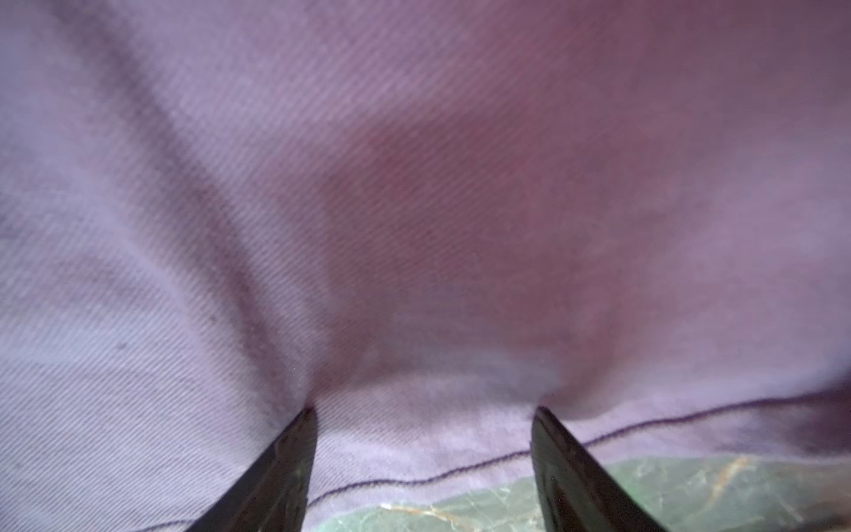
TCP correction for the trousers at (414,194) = left by 0.0 inches, then up by 2.7 inches
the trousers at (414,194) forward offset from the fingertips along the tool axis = 0.4 inches
